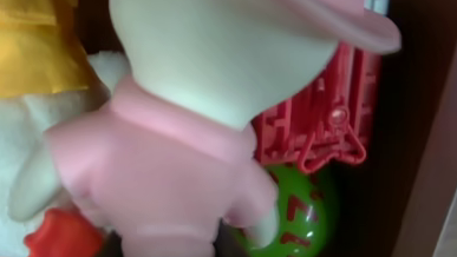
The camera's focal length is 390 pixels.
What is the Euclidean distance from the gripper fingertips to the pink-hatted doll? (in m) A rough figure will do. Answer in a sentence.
The gap between the jaw tips and the pink-hatted doll is about 0.02 meters.

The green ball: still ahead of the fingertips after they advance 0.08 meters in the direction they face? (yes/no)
no

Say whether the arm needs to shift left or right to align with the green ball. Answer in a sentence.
With respect to the fingers, the green ball is located on the right.

